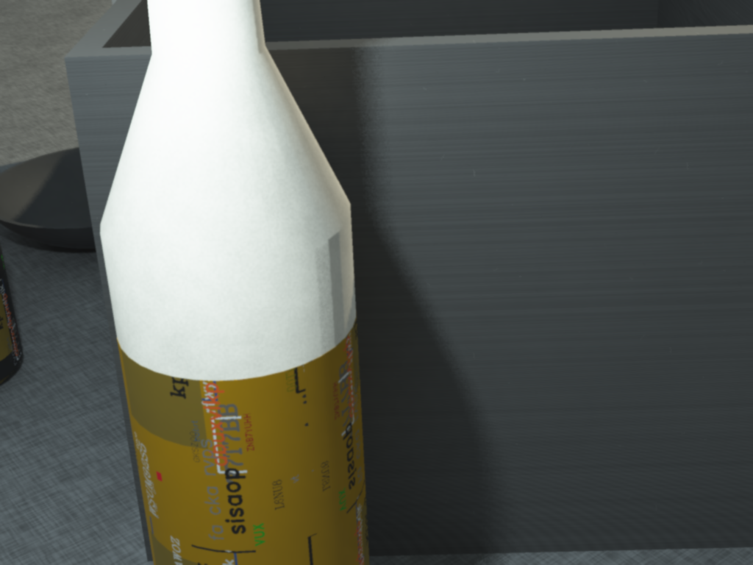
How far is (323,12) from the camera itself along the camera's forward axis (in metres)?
0.769

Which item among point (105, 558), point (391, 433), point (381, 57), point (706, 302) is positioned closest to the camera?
point (381, 57)

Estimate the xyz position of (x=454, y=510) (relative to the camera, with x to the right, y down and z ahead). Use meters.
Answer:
(0.032, 0.095, 0.472)

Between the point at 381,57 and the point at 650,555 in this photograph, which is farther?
the point at 650,555

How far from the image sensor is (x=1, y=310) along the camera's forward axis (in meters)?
0.606

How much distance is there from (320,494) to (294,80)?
0.459 ft

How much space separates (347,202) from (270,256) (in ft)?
0.133

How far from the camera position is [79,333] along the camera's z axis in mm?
669

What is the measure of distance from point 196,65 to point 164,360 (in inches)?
3.38

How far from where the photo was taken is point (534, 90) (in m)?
0.390

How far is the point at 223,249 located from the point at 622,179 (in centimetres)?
16.2

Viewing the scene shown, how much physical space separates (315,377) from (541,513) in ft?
0.565

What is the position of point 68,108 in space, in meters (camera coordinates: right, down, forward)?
(-0.286, -0.162, 1.057)

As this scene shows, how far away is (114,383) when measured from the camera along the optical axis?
0.617 m

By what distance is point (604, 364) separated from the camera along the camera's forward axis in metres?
0.440

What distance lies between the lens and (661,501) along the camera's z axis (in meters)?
0.469

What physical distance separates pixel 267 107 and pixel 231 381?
0.079 metres

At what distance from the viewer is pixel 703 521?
0.474 m

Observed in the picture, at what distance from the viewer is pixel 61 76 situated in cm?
115.2

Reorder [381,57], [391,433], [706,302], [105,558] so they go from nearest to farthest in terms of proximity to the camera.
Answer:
[381,57]
[706,302]
[391,433]
[105,558]

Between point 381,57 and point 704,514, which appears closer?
point 381,57

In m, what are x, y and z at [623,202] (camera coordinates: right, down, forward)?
(0.089, -0.029, 0.409)

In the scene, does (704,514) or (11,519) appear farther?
(11,519)
